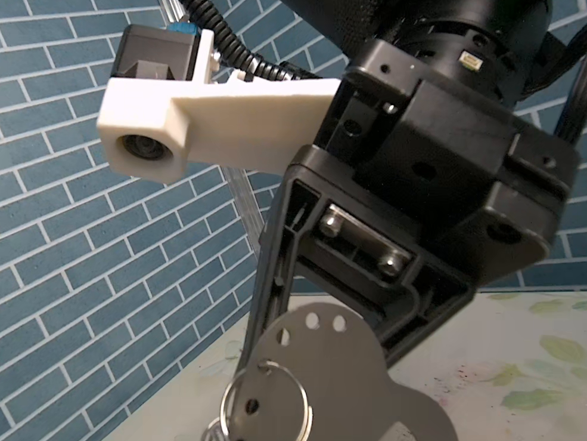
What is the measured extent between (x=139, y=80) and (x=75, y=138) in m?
0.600

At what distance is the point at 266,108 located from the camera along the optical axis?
0.145m

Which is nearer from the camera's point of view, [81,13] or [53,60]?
[53,60]

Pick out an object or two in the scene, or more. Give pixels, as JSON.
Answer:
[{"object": "keyring", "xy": [307, 424]}]

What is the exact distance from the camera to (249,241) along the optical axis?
930 mm

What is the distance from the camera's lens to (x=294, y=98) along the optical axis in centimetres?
14.2

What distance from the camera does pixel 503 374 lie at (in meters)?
0.469

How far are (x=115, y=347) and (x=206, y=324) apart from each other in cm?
20.4

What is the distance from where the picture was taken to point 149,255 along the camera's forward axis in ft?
2.370

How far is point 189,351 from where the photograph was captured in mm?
766

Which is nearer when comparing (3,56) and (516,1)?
(516,1)

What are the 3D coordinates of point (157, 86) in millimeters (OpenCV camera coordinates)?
(-51, -45, 142)

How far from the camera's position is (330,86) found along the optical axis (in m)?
0.142

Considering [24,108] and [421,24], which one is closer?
[421,24]

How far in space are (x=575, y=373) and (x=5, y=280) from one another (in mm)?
707

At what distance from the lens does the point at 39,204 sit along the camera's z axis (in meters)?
0.580

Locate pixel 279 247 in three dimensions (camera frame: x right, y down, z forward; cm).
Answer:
(-0.5, 0.8, 11.7)
